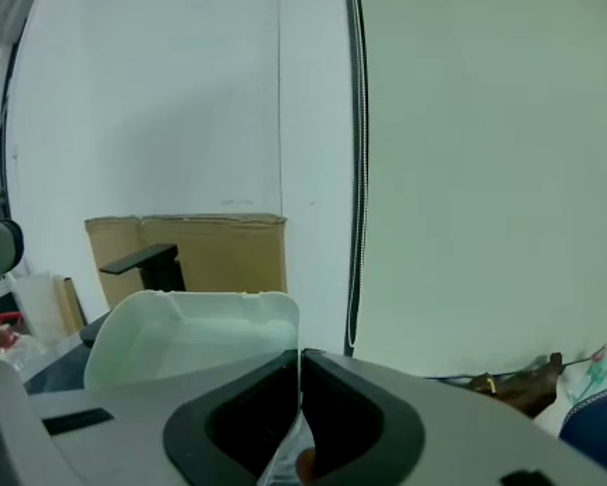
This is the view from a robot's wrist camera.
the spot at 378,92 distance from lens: 392 mm.
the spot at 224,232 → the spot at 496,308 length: 674 mm.
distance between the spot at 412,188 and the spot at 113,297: 838 mm.
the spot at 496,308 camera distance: 437 mm.
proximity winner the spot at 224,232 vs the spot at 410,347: The spot at 224,232.
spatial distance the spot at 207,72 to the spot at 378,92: 350 mm.
